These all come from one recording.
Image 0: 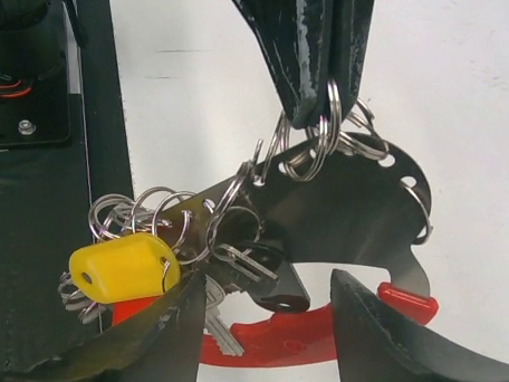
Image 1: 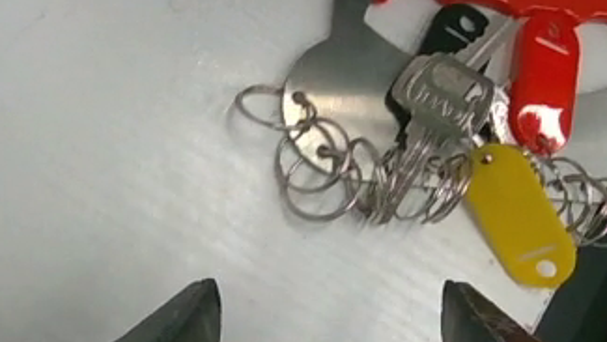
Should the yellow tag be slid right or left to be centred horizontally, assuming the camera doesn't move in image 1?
left

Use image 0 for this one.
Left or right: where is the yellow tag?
left

